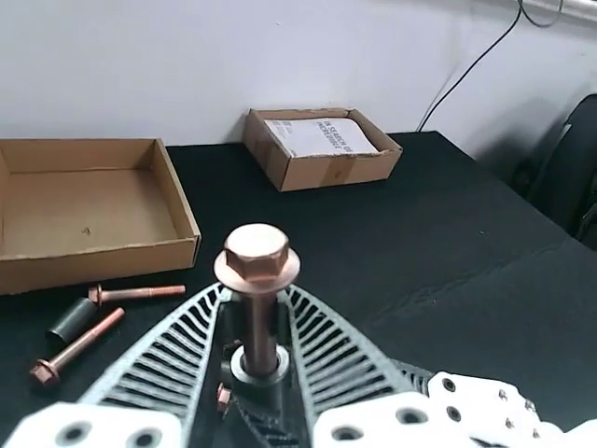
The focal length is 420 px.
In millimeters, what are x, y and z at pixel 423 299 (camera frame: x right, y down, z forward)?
(131, 80, 442)

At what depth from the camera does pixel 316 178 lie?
531 mm

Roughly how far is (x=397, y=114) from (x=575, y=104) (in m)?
0.583

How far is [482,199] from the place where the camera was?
25.51 inches

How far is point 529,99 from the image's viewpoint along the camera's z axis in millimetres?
884

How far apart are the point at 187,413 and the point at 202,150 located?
0.488m

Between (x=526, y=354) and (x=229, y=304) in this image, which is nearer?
(x=229, y=304)

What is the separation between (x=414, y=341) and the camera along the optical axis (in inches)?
15.55

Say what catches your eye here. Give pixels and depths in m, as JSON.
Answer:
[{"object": "upright bolt", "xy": [256, 263], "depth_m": 0.106}]

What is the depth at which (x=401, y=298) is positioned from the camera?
43.4 centimetres

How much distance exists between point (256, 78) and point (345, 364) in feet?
1.584

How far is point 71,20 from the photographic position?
1.254 ft

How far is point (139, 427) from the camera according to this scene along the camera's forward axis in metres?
0.072

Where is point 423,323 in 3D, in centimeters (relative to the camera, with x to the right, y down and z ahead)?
(12.2, 10.0, 41.6)

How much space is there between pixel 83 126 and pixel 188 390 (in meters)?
0.441

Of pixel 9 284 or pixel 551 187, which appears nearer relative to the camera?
pixel 9 284

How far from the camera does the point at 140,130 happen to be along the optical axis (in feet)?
1.602

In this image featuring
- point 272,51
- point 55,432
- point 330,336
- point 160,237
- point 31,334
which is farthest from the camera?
point 272,51
